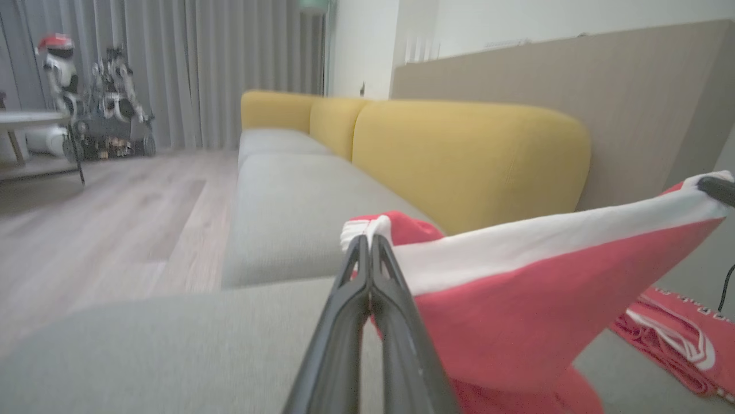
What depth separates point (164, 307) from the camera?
1.208ft

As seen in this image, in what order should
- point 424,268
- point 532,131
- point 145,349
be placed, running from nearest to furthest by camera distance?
point 424,268
point 145,349
point 532,131

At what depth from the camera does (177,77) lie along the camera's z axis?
2.923m

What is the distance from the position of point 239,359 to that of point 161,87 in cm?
366.7

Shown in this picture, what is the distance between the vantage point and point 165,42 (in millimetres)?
2780

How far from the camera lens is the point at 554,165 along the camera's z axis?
2.198ft

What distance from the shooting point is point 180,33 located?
280.3 cm

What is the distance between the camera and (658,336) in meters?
0.344

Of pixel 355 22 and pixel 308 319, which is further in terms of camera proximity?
pixel 355 22

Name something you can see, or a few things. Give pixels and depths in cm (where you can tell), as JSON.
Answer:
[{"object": "red cloth", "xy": [506, 299]}, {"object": "striped garment", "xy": [672, 340], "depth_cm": 33.6}]

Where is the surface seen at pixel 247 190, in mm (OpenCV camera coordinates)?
(-395, -96, 922)

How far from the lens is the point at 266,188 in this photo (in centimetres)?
89.9

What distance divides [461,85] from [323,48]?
108.48 inches

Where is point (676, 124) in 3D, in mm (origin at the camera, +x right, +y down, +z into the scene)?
(684, -210, 582)

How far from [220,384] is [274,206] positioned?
539 millimetres

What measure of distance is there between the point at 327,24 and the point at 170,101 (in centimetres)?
193.8

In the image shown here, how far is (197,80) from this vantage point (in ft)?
9.868

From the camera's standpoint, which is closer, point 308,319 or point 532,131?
point 308,319
